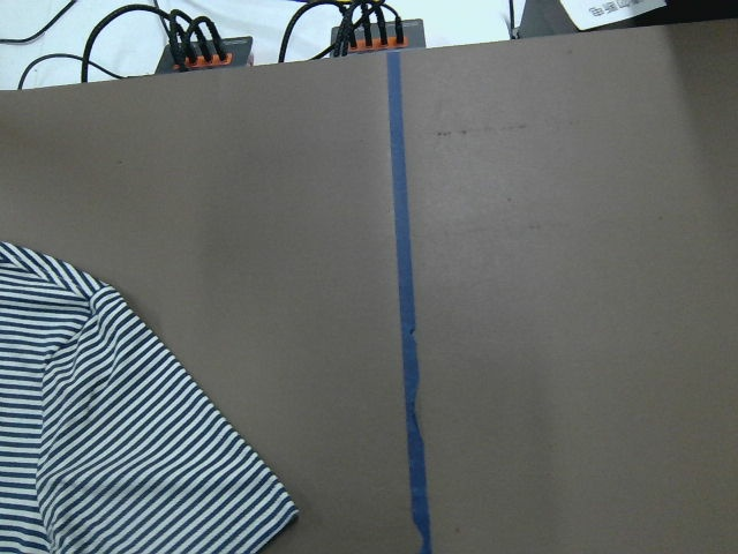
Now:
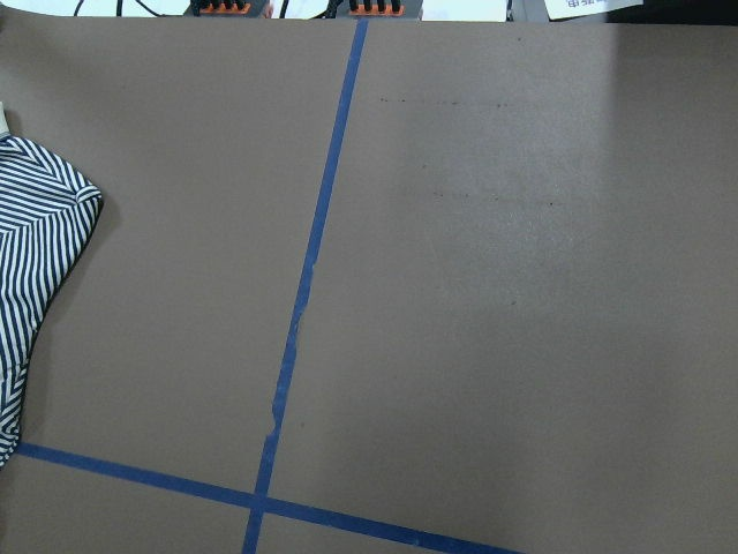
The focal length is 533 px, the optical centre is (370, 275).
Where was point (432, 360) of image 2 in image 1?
[587, 417]
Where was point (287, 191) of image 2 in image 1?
[357, 252]
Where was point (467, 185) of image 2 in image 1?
[563, 212]
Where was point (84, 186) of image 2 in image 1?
[99, 288]
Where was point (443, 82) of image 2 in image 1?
[502, 107]
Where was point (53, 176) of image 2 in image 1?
[51, 282]
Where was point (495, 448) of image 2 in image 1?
[688, 504]
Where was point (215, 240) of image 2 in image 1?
[283, 325]
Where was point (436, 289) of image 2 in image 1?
[565, 334]
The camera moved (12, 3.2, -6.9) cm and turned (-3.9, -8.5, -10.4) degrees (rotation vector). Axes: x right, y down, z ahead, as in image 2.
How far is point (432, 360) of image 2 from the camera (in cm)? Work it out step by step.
Same point in image 1: (587, 417)
Lens distortion: small
Corrected for the turn = (587, 417) rotated by (3.9, 8.5, 10.4) degrees = (652, 433)
Parallax in x = 652 - 432 = 220 px
Pixels from centre = 652 - 370 = 282 px
Depth = (focal length × move right - pixels from centre × move ahead) / parallax = (533 × 12 - 282 × (-6.9)) / 220 = (6396 - (-1945.8)) / 220 = 8341.8 / 220 = 37.9 cm
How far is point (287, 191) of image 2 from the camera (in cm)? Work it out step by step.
Same point in image 1: (357, 252)
Lens distortion: small
Corrected for the turn = (357, 252) rotated by (3.9, 8.5, 10.4) degrees = (444, 221)
Parallax in x = 444 - 287 = 157 px
Pixels from centre = 444 - 370 = 74 px
Depth = (focal length × move right - pixels from centre × move ahead) / parallax = (533 × 12 - 74 × (-6.9)) / 157 = (6396 - (-510.6)) / 157 = 6906.6 / 157 = 44.0 cm
